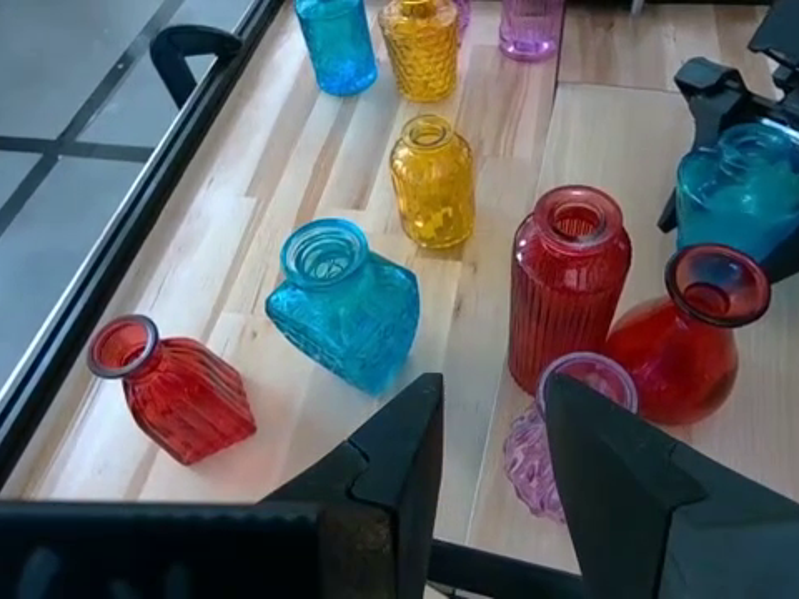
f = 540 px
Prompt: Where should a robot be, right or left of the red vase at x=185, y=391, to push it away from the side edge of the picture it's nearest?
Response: Left.

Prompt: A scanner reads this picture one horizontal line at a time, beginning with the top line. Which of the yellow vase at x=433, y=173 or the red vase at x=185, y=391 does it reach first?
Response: The yellow vase.

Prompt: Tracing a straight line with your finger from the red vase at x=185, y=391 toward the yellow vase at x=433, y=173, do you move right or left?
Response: Right.

